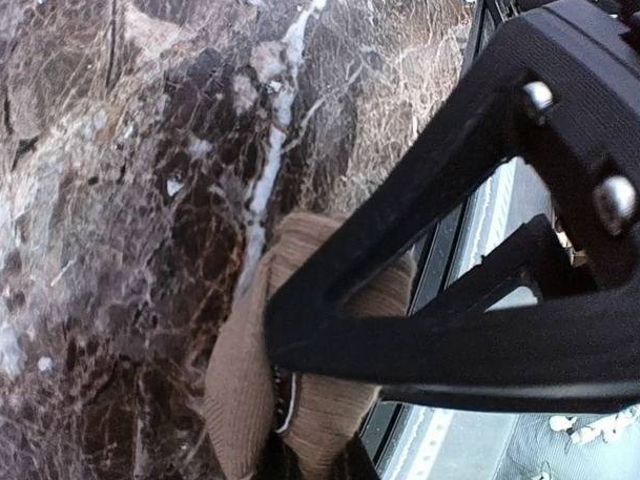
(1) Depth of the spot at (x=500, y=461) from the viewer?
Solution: 42.6 cm
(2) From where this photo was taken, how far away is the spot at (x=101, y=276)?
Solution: 6.4 cm
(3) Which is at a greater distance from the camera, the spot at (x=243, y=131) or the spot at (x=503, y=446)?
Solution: The spot at (x=503, y=446)
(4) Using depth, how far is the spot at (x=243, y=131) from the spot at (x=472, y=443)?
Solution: 31.8 cm
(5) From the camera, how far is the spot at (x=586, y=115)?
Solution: 4.2 cm
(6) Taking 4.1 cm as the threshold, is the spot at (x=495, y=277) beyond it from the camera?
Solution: Yes
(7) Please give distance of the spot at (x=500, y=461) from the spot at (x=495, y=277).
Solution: 51.1 cm
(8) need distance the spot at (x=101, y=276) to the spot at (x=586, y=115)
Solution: 9.1 cm
